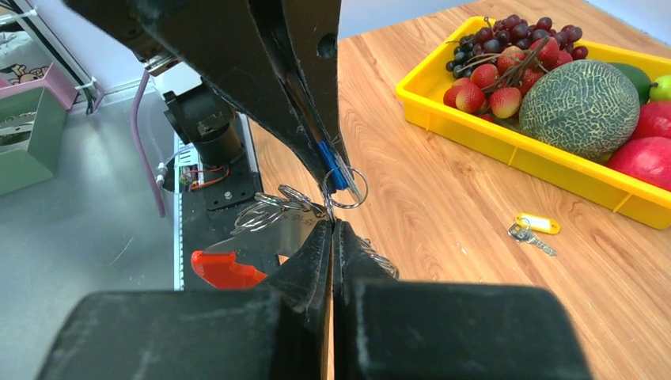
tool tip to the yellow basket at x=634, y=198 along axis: 144 mm
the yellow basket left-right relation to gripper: Right
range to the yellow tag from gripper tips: 356 mm
